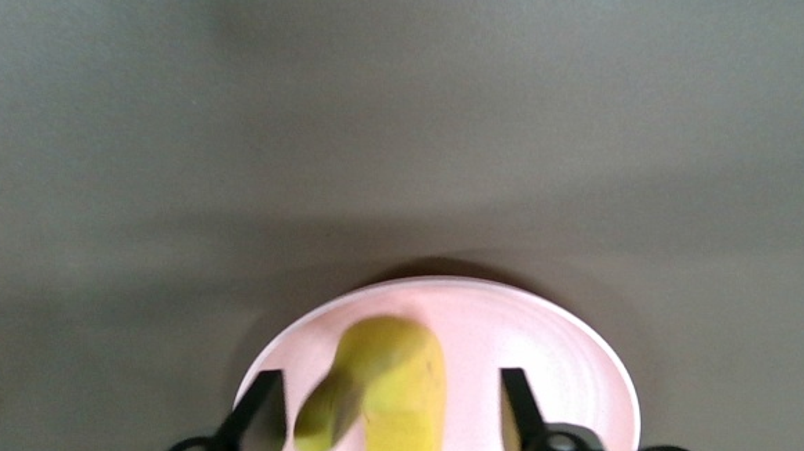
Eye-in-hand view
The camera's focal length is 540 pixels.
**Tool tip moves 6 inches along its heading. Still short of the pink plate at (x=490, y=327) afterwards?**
No

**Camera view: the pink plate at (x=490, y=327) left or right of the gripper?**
Right

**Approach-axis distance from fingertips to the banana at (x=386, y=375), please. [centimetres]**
Roughly 1.9 centimetres

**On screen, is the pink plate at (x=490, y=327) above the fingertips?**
Yes

